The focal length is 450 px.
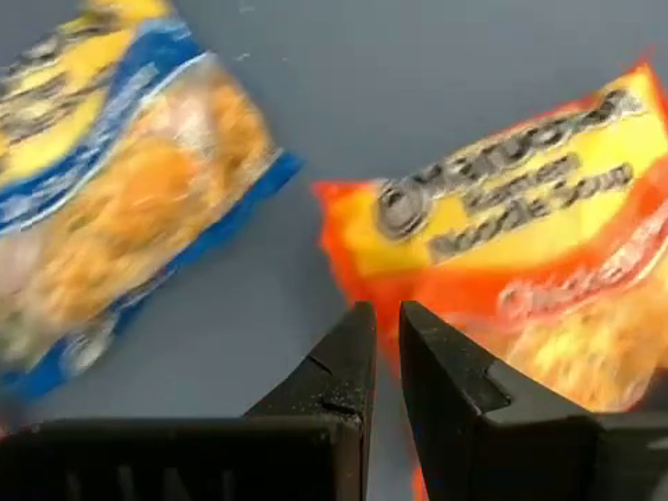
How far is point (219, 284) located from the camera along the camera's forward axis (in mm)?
188

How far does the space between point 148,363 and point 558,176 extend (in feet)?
0.555

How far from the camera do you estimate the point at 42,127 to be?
16.9 cm

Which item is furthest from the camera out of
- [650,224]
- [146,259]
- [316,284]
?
[316,284]

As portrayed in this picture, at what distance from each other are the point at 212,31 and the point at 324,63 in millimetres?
52

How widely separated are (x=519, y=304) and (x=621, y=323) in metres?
0.033

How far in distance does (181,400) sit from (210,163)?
9.5 centimetres

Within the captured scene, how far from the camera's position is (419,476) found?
0.577 ft

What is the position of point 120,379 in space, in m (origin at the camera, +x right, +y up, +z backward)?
(-0.086, -0.052, -0.187)

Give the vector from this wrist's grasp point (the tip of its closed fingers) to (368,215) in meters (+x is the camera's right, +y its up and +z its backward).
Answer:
(-0.003, 0.030, -0.046)

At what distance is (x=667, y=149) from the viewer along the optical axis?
0.469 feet

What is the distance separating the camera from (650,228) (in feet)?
0.459

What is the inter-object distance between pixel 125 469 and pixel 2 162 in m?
0.178

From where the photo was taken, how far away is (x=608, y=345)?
0.462 ft

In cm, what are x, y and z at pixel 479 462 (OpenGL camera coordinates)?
(1.9, -2.7, -5.8)

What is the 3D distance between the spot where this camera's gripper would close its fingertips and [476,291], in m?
0.048

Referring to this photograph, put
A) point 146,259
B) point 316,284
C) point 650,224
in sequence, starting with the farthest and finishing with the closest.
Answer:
point 316,284
point 146,259
point 650,224

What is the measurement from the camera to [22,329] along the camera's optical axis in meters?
0.164

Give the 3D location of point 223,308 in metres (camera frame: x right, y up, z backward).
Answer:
(-0.045, -0.023, -0.187)

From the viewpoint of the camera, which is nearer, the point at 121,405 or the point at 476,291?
the point at 476,291

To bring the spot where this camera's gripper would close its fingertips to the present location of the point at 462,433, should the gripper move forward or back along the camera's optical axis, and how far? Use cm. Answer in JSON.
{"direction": "back", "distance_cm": 4.5}

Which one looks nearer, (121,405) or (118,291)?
(118,291)

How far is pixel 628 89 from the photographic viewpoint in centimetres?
14.6

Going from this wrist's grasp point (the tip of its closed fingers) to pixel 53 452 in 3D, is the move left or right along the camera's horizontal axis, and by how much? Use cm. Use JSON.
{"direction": "left", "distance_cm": 3.6}

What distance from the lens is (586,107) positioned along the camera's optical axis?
148 mm
